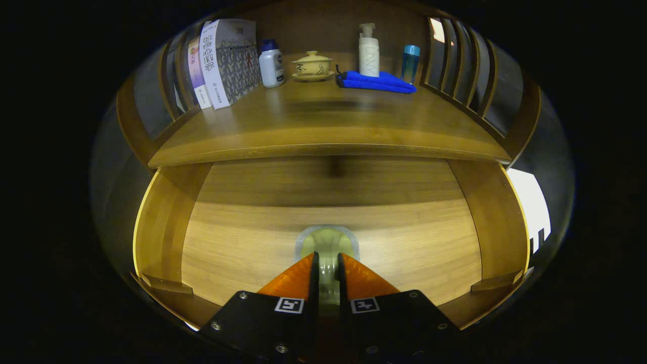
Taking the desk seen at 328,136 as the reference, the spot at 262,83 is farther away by 0.16 m.
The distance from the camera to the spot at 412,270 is 0.16 m.
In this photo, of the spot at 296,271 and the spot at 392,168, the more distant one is the spot at 392,168.
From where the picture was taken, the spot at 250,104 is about 0.20 m away.
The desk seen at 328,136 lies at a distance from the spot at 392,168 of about 0.16 m.
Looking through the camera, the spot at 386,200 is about 0.22 m away.
